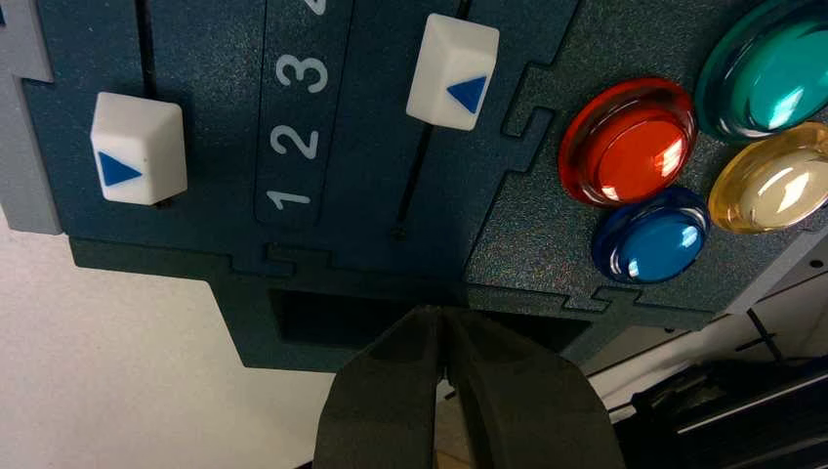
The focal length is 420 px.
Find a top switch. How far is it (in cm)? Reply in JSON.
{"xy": [458, 48], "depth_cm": 6.6}
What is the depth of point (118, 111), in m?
0.069
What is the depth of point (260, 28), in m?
0.069
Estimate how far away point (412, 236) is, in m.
0.100
